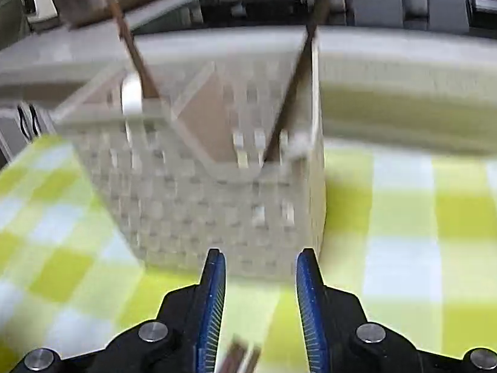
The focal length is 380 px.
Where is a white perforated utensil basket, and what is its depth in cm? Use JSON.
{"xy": [180, 176], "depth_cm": 20.8}
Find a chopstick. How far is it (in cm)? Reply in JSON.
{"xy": [308, 50], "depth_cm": 21.4}
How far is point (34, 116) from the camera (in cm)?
75.5
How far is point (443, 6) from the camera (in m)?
0.427
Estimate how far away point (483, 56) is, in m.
0.296
